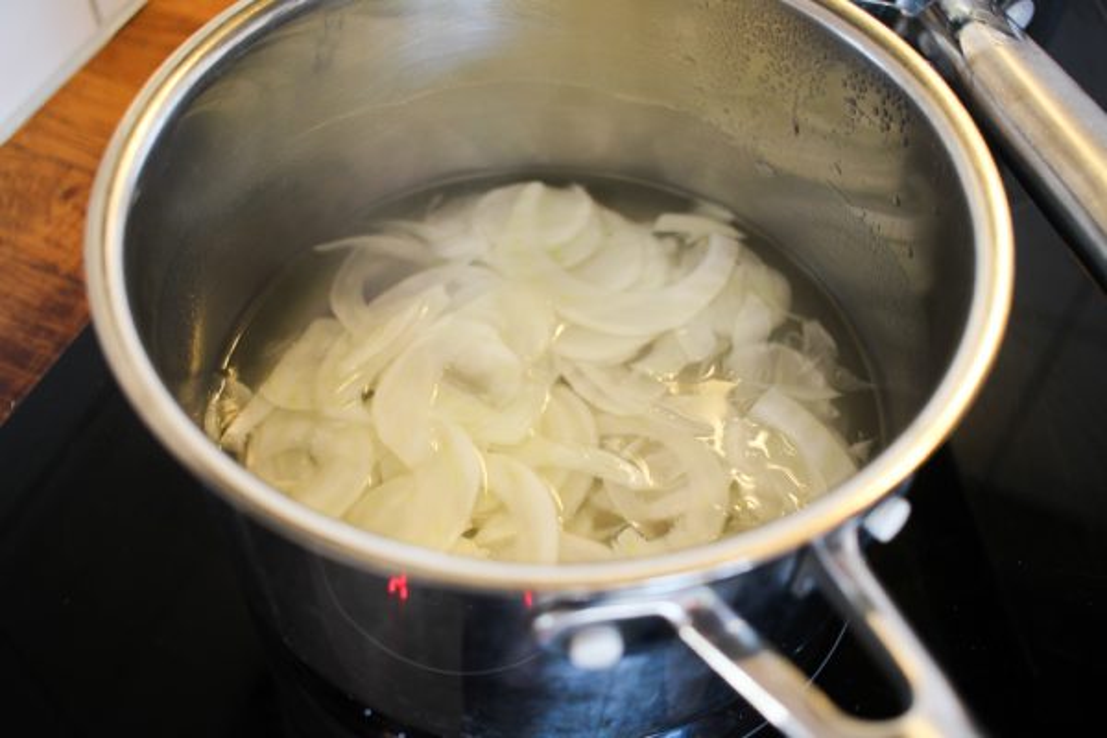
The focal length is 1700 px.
> How much length does the sliced onion have (inches)? Round it.
6
> What is the depth value of the sliced onion (inches)? Round it.
16
